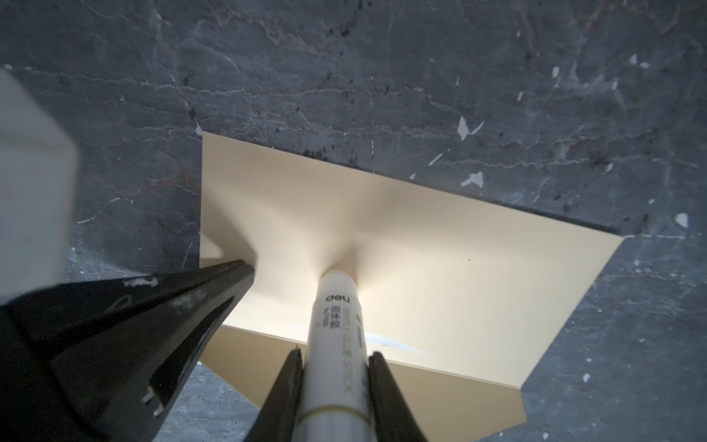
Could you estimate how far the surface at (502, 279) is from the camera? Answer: 14.2 centimeters
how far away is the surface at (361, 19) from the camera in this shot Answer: 10.5 centimeters
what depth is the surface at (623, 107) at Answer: 11.2 centimeters
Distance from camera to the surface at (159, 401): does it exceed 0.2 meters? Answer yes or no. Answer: no
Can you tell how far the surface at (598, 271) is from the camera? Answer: 13.9 centimeters
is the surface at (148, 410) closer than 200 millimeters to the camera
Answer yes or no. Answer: yes
